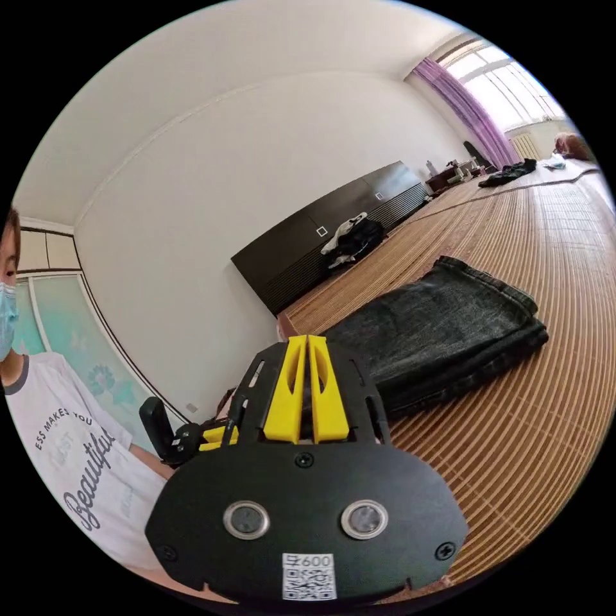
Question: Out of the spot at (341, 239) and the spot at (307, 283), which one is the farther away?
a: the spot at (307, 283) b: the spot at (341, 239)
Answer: a

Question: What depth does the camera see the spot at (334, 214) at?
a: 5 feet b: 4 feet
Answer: a

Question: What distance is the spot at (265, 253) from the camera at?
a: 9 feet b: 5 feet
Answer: b

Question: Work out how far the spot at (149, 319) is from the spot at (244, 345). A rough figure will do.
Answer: 4 feet

